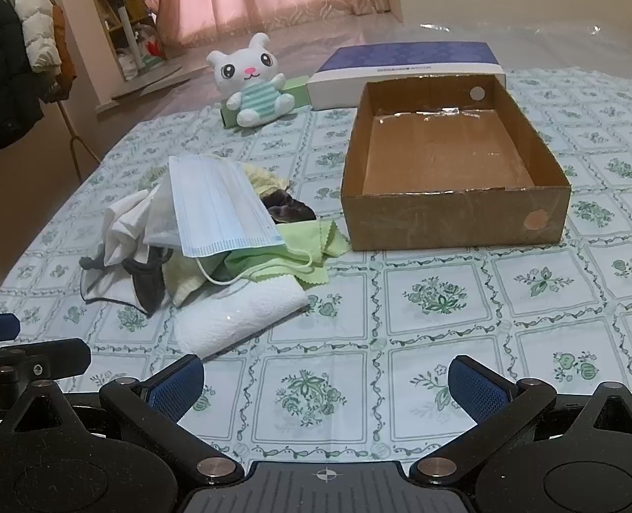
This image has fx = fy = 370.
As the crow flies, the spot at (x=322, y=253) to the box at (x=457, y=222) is 12.9 cm.
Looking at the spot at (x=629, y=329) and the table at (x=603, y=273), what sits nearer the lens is the spot at (x=629, y=329).
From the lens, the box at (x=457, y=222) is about 32.0 cm away.
